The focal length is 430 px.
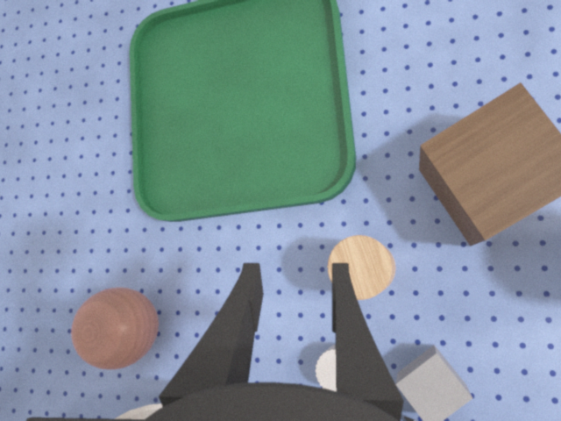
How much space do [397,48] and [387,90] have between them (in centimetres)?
3.3

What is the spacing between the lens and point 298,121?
12.79 inches

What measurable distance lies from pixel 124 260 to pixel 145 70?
0.519ft

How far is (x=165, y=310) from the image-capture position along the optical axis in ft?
1.116

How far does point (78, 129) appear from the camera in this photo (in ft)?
1.270

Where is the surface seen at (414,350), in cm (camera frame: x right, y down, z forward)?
(8.9, 9.3, 28.3)

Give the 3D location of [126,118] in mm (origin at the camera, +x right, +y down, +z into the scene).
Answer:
(-129, -77, 374)

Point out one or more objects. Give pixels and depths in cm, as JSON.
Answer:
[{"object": "ball", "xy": [115, 328], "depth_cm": 29.2}, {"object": "cylinder", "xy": [365, 264], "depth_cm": 24.2}, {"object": "cube", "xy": [500, 165], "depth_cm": 22.4}, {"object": "block", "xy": [432, 386], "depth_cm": 24.9}, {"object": "tray", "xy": [239, 108], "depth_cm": 34.1}]

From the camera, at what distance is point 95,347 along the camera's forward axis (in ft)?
0.953

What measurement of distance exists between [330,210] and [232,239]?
78mm

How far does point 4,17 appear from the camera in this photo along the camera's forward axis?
430 mm

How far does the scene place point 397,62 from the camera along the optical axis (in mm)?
311

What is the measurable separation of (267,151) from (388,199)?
0.320 ft

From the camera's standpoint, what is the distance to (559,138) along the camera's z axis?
217mm

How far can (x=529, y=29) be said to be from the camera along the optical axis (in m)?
0.287
